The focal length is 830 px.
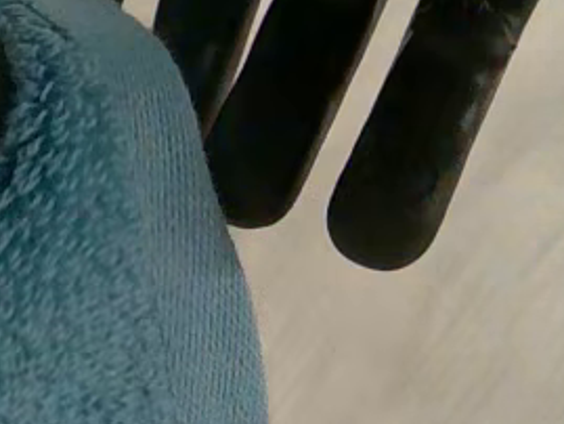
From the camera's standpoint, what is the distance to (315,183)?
0.610 meters

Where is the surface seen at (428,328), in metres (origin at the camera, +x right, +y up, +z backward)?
(0.099, -0.082, -0.600)

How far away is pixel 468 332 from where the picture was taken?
1.978 feet

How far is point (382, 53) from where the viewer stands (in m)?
0.630

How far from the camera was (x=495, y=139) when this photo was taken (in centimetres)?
62.3

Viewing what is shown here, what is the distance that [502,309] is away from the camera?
607mm

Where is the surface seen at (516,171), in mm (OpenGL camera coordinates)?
(161, 28, -621)

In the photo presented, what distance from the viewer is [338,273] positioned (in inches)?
23.60

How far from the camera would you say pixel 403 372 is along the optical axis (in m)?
0.595

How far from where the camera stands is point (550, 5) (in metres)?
0.640

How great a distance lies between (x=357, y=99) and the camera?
622mm
